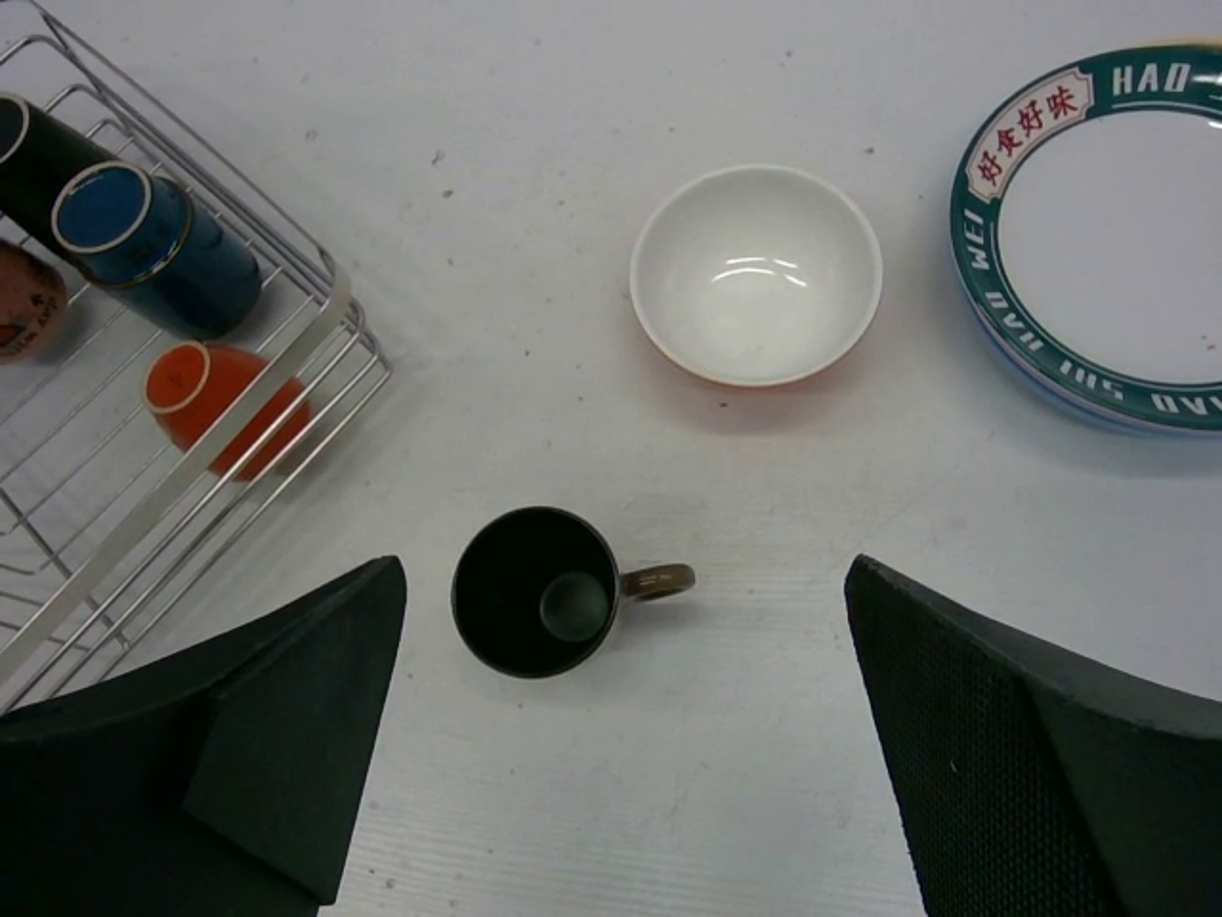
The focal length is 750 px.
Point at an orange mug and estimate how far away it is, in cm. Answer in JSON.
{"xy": [193, 381], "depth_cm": 34.1}
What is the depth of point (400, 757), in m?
0.363
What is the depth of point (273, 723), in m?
0.099
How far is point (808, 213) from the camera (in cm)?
36.8
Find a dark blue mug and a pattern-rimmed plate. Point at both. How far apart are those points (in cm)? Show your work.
Dark blue mug: at (134, 230), depth ≈ 34.0 cm
Pattern-rimmed plate: at (1089, 182), depth ≈ 37.0 cm
Difference across the image ≈ 45.7 cm
Depth difference = 37.0 − 34.0 = 3.0 cm
Distance = √(difference across the image² + depth difference²) = √(45.7² + 3.0²) = 45.8 cm
